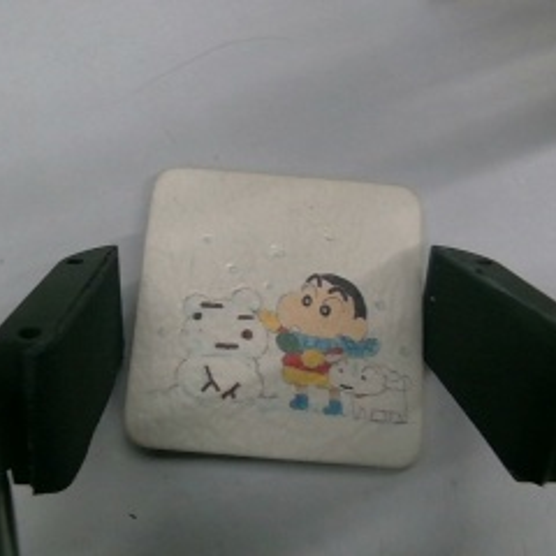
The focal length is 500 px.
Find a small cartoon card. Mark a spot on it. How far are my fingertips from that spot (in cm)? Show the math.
Where the fingertips would meet: at (285, 287), depth ≈ 11.2 cm
Small cartoon card: at (276, 344), depth ≈ 8.6 cm
Ahead = object depth - fingertip depth = 8.6 - 11.2 = -2.6 cm
Right of the fingertips ≈ -0.4 cm
Down from the fingertips ≈ 0.9 cm
Total distance = √(ahead² + right² + down²) = √((-2.6)² + (-0.4)² + 0.9²) = 2.8 cm
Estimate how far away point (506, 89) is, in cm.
11.8
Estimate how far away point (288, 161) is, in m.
0.114
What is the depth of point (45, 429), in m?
0.063
